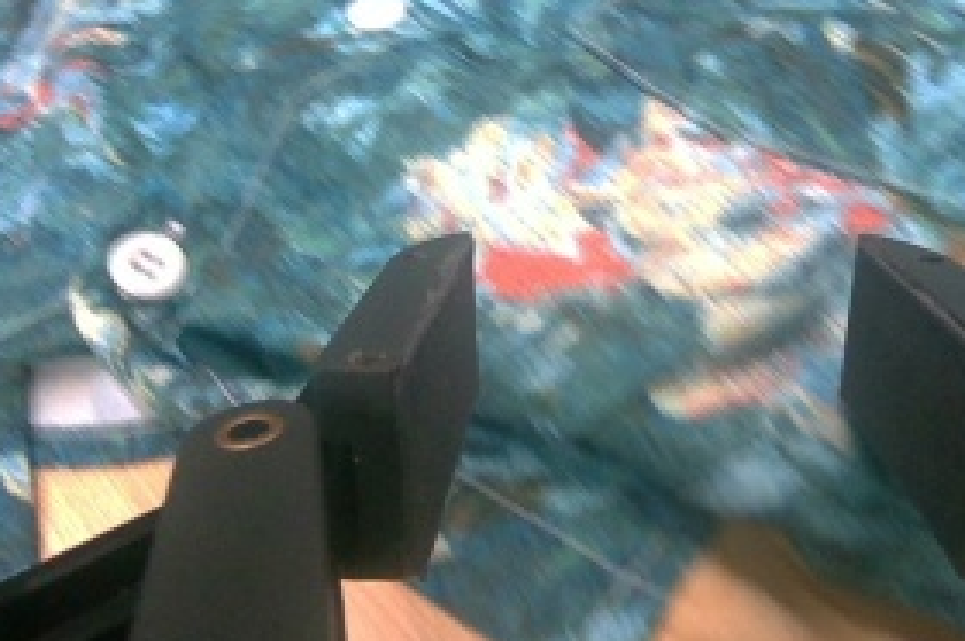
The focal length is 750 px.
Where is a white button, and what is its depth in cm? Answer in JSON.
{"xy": [146, 263], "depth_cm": 15.6}
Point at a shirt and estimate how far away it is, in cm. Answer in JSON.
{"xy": [832, 43], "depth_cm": 16.0}
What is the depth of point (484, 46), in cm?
17.4
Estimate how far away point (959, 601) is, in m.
0.091
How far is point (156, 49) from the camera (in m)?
0.188
